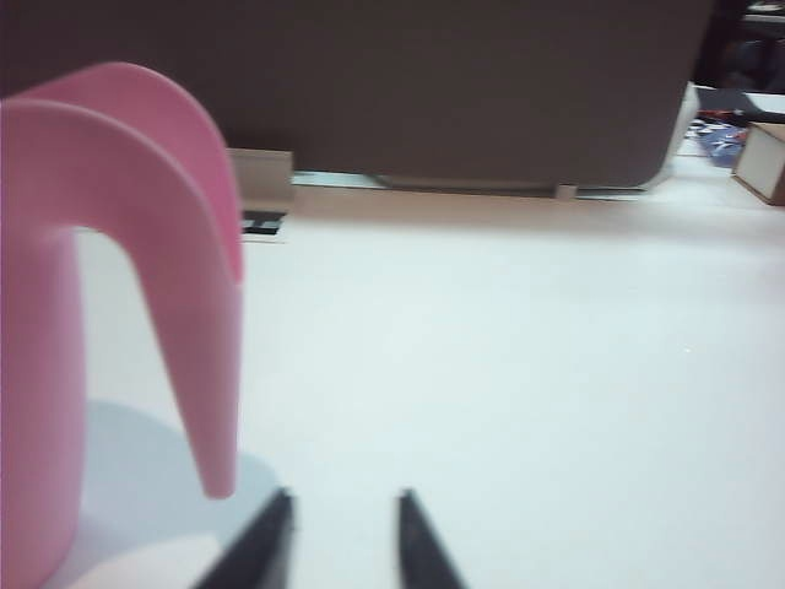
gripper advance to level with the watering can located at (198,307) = 8.7 cm.
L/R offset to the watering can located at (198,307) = 5.8 cm to the left.
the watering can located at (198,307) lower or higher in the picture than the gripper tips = Higher.
